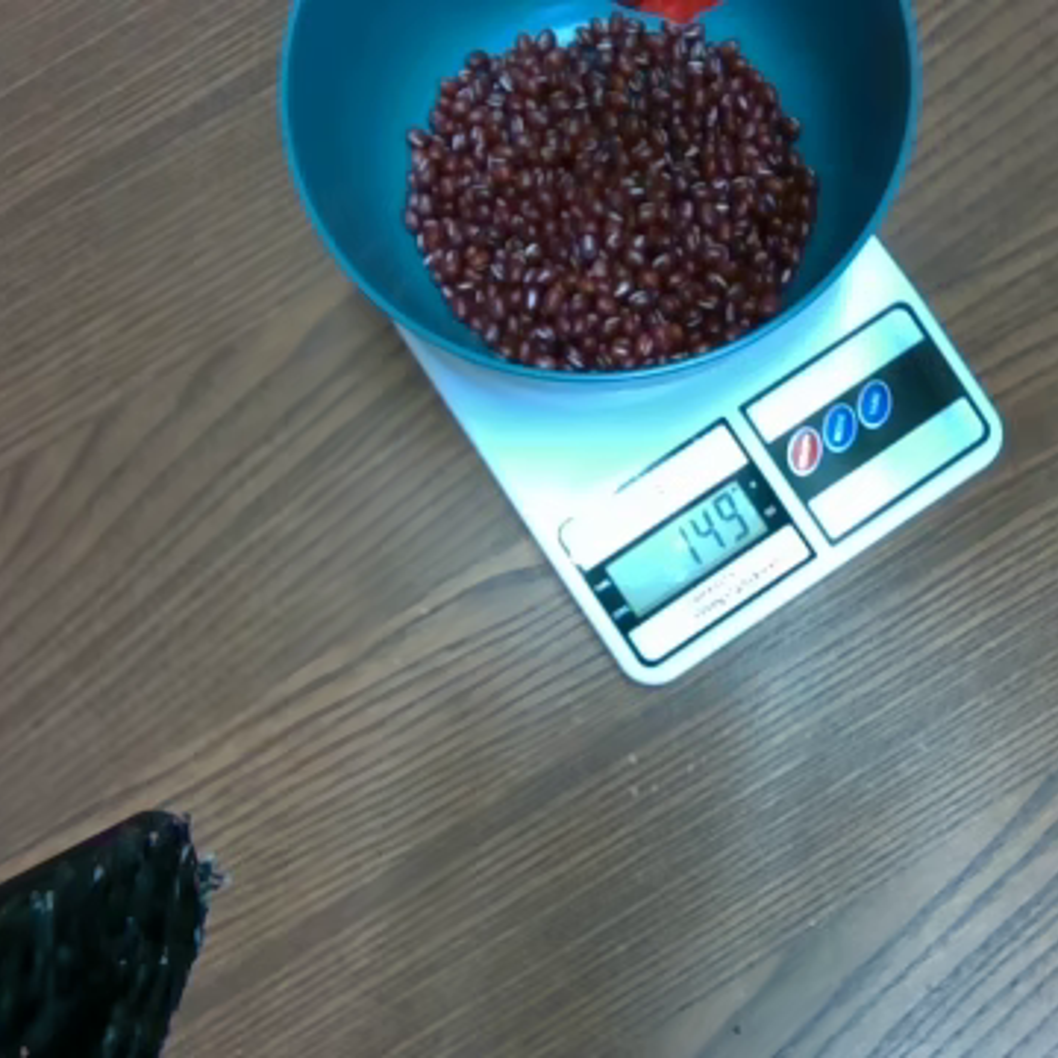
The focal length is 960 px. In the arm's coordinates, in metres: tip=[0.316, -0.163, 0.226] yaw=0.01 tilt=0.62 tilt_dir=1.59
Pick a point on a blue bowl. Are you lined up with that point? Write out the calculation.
Blue bowl: pixel (354, 107)
Spot straight below the gripper: (671, 745)
Gap right in the picture ≈ -0.092 m
Gap up in the picture ≈ 0.184 m
Picture right, in the arm's axes = (cos(yaw), sin(yaw)) = (cos(0.01), sin(0.01)) = (1.000, 0.010)
Picture up, in the arm's axes = (-sin(yaw), cos(yaw)) = (-0.010, 1.000)
Move = gap right × picture right + gap up × picture up = -0.092 × (1.000, 0.010) + 0.184 × (-0.010, 1.000) = (-0.094, 0.183) m
Goal = tip + move = (0.316, -0.163) + (-0.094, 0.183) = (0.222, 0.020) m
Length of the move = √((-0.094)² + 0.183²) = 0.206 m
Lined up (within 0.02 m)? 0.206 ≥ 0.02, so no
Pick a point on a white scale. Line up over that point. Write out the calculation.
White scale: pixel (918, 442)
Spot straight below the gripper: (671, 745)
Gap right in the picture ≈ 0.083 m
Gap up in the picture ≈ 0.100 m
Picture right, in the arm's axes = (cos(yaw), sin(yaw)) = (cos(0.01), sin(0.01)) = (1.000, 0.010)
Picture up, in the arm's axes = (-sin(yaw), cos(yaw)) = (-0.010, 1.000)
Move = gap right × picture right + gap up × picture up = 0.083 × (1.000, 0.010) + 0.100 × (-0.010, 1.000) = (0.082, 0.101) m
Goal = tip + move = (0.316, -0.163) + (0.082, 0.101) = (0.398, -0.062) m
Length of the move = √(0.082² + 0.101²) = 0.130 m
Already lined up (within 0.02 m)? 0.130 ≥ 0.02, so no
